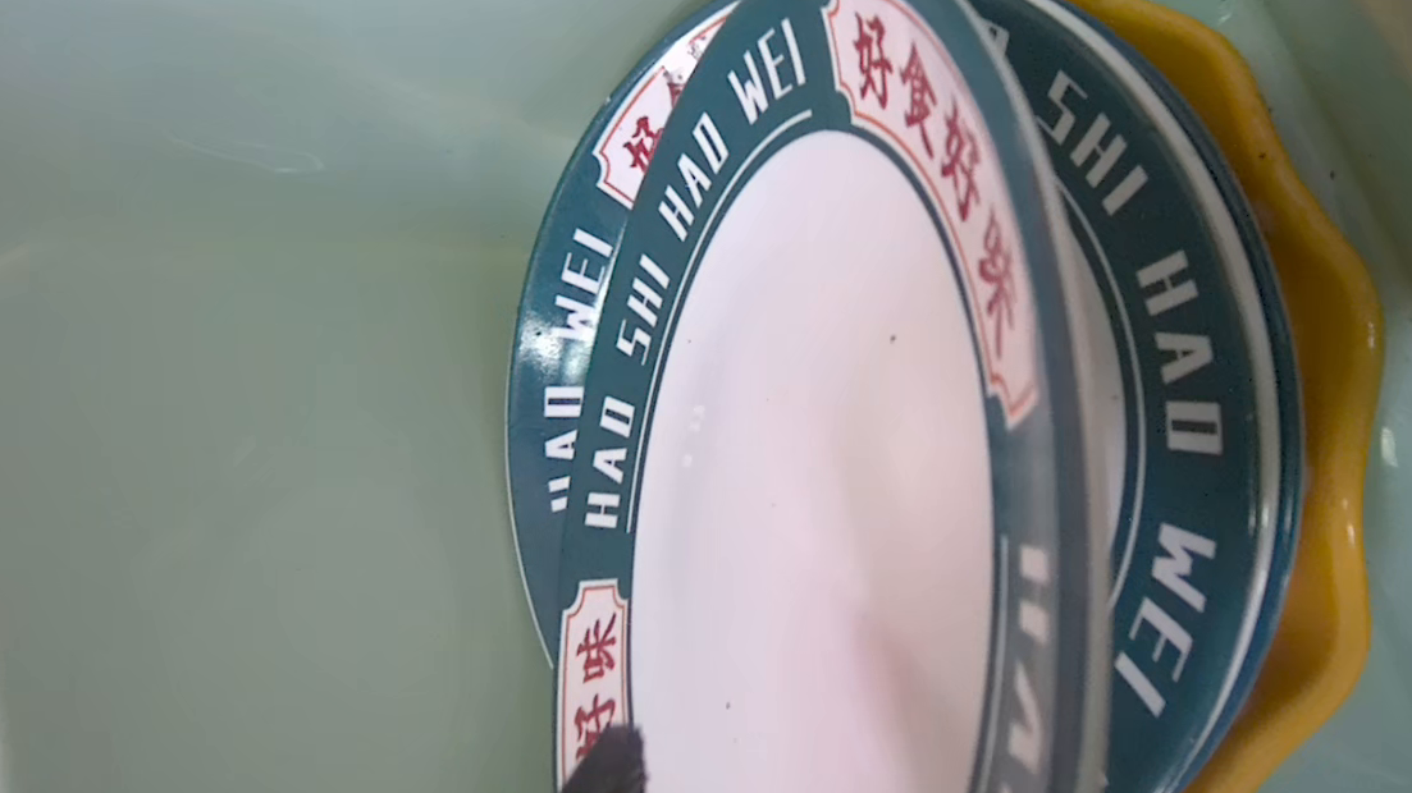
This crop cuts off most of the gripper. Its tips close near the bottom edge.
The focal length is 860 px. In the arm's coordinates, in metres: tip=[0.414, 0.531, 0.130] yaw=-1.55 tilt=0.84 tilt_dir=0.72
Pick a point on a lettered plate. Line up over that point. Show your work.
Lettered plate: at (816, 541)
Where the gripper would land: (921, 704)
Error right in the picture ≈ -0.025 m
Error up in the picture ≈ 0.017 m
Picture right, in the arm's axes = (cos(yaw), sin(yaw)) = (cos(-1.55), sin(-1.55)) = (0.021, -1.000)
Picture up, in the arm's axes = (-sin(yaw), cos(yaw)) = (1.000, 0.021)
Move = error right × picture right + error up × picture up = -0.025 × (0.021, -1.000) + 0.017 × (1.000, 0.021) = (0.016, 0.025) m
Target = tip + move = (0.414, 0.531) + (0.016, 0.025) = (0.430, 0.556) m
Distance to move = √(0.016² + 0.025²) = 0.030 m
Lined up before the move (within 0.02 m)? 0.030 ≥ 0.02, so no
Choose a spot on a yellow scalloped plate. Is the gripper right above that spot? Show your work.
Yellow scalloped plate: at (1321, 477)
Where the gripper would land: (921, 704)
Error right in the picture ≈ 0.044 m
Error up in the picture ≈ 0.026 m
Picture right, in the arm's axes = (cos(yaw), sin(yaw)) = (cos(-1.55), sin(-1.55)) = (0.021, -1.000)
Picture up, in the arm's axes = (-sin(yaw), cos(yaw)) = (1.000, 0.021)
Move = error right × picture right + error up × picture up = 0.044 × (0.021, -1.000) + 0.026 × (1.000, 0.021) = (0.027, -0.043) m
Target = tip + move = (0.414, 0.531) + (0.027, -0.043) = (0.441, 0.488) m
Distance to move = √(0.027² + (-0.043)²) = 0.051 m
Lined up (within 0.02 m)? 0.051 ≥ 0.02, so no
